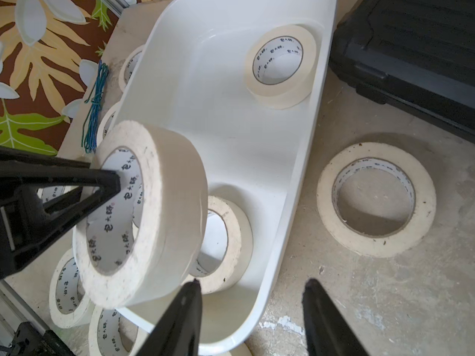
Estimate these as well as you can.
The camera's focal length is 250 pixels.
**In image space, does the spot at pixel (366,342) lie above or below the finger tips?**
Below.

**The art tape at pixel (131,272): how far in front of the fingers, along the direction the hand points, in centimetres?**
Roughly 3.9 centimetres.

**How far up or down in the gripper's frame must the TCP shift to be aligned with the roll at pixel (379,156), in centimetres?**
4.3 centimetres down.

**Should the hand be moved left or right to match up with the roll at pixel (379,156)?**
Right.

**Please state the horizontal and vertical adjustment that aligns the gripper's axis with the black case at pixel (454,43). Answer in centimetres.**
19.8 centimetres to the right and 6.5 centimetres up.

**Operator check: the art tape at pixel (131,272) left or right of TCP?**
Left.

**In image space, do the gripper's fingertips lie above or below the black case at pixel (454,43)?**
Below.

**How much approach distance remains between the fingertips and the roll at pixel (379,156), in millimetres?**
Roughly 187 millimetres.

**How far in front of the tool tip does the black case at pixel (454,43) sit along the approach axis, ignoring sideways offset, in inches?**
Roughly 7.9 inches.

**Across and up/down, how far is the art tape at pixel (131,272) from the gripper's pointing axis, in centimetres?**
6.9 centimetres to the left and 3.7 centimetres down.

